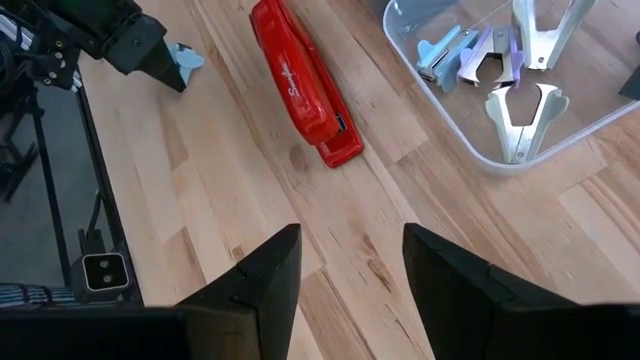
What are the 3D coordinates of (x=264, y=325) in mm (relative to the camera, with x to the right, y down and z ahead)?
(-12, 29, 63)

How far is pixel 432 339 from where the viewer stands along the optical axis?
8.4 centimetres

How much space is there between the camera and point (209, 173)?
361mm

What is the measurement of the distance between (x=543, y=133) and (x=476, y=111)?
52mm

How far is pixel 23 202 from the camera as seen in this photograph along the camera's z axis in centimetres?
201.2

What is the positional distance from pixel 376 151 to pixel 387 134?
18mm

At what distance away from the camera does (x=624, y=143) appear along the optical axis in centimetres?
21.5

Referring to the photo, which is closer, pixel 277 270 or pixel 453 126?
pixel 277 270

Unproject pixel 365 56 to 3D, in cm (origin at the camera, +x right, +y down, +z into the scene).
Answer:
(3.8, -11.7, 30.6)

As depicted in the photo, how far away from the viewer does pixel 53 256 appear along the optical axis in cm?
179.0

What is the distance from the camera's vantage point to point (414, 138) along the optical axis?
0.899ft

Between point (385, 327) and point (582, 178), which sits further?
point (385, 327)

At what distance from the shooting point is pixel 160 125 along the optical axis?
1.338 feet

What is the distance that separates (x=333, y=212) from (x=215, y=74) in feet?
0.74

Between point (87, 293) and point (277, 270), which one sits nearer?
point (277, 270)

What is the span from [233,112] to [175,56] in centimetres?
9.3

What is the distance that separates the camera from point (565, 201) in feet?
0.73

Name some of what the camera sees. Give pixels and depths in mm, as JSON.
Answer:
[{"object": "stapler", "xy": [303, 81], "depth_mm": 259}]
